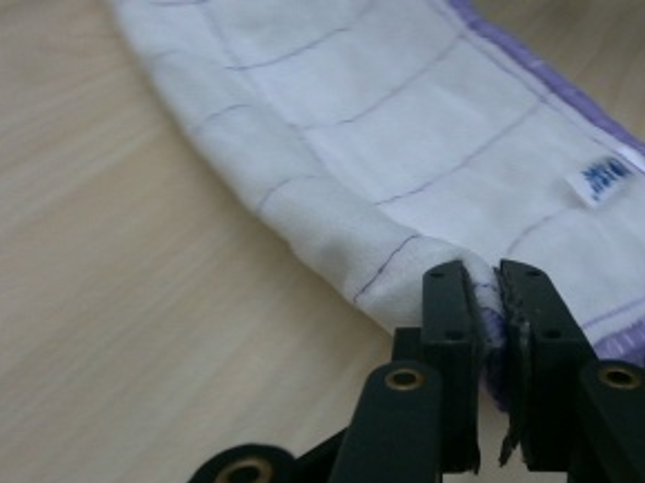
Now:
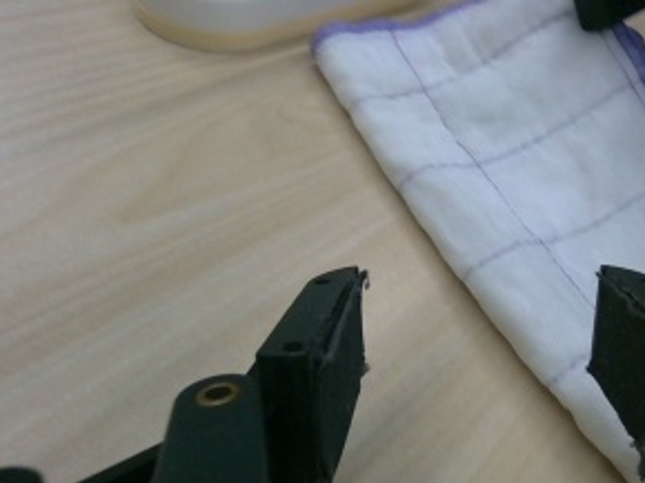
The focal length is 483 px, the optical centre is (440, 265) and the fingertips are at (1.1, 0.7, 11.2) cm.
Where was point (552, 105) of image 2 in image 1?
[327, 8]
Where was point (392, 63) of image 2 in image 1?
out of view
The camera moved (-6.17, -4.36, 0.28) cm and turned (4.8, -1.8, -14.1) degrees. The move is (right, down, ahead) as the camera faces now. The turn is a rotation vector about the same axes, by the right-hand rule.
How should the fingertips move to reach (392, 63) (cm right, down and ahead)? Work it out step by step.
Match in image 1: out of view, so can't triangulate
Estimated depth ≈ 21.5 cm
Right of the camera = (x - centre x) * depth / focal length = (392 - 440) * 21.5 / 483 = -2.1 cm
Down from the camera = (y - centre y) * depth / focal length = (63 - 265) * 21.5 / 483 = -9.0 cm
Offset = (right, down, depth) - fingertips = (-2.1, -9.0, 21.5) - (1.1, 0.7, 11.2) = (-3.2, -9.7, 10.3) cm
Would closing now pinch that exact spot? no
